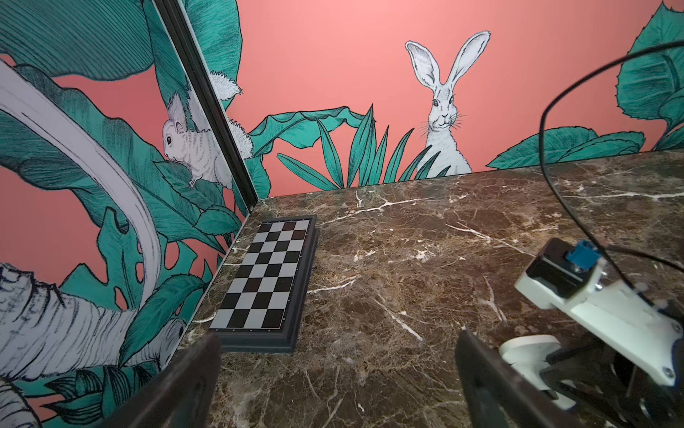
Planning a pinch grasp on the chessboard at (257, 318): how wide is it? roughly 12.6 centimetres
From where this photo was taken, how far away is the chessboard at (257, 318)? roughly 34.9 centimetres
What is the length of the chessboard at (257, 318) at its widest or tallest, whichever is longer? roughly 24.6 centimetres
